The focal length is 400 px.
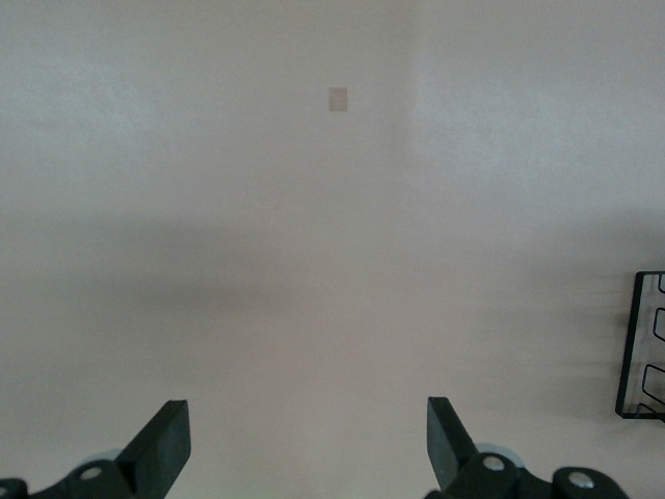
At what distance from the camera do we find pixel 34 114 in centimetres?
52.6

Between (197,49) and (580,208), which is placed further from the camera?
(580,208)

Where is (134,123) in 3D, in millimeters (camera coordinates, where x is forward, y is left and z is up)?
(528, 266, 173)

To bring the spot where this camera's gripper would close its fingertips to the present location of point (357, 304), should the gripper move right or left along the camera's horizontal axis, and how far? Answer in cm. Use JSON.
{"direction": "right", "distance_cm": 4.2}

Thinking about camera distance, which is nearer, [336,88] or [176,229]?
[336,88]

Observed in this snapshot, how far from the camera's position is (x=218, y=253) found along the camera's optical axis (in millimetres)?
562

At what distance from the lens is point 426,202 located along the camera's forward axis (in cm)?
54.8

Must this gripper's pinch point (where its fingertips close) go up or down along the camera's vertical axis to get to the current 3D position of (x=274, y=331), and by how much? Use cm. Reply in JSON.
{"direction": "down", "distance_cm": 4.9}

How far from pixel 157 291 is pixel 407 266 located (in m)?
0.358

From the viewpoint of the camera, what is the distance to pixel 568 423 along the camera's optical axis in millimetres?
613

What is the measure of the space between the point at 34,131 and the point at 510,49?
0.631 meters

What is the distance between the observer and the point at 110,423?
614 mm

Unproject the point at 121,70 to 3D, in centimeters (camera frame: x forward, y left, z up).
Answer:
(51.5, 27.7, 23.7)

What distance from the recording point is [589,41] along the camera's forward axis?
507 millimetres

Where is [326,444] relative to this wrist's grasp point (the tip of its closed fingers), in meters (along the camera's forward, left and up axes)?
(0.456, 0.004, -0.232)

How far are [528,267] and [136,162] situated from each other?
0.558 metres

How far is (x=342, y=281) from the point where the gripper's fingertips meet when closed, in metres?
0.407

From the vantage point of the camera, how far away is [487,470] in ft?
0.331

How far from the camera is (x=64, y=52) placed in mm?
511

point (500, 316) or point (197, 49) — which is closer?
point (197, 49)

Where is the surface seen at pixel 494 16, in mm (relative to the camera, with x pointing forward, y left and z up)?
(502, -199, 299)

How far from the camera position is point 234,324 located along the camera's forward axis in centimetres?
58.3

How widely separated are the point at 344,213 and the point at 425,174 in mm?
121

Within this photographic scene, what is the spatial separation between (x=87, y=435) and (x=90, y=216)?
1.120 ft

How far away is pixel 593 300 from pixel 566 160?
0.677ft
